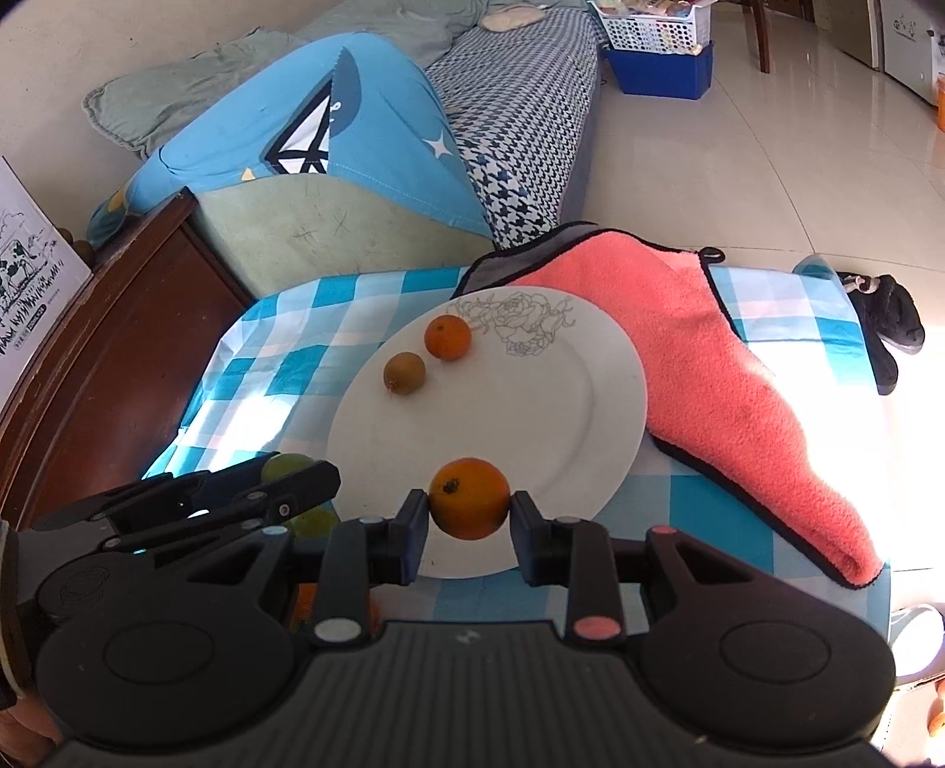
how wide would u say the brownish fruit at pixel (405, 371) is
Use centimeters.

about 3.0cm

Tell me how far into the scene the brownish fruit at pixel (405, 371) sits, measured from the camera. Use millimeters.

about 287mm

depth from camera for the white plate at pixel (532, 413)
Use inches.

about 10.0in

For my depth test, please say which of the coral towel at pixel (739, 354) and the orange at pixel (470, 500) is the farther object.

the coral towel

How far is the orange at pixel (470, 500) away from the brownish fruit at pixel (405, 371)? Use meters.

about 0.167m

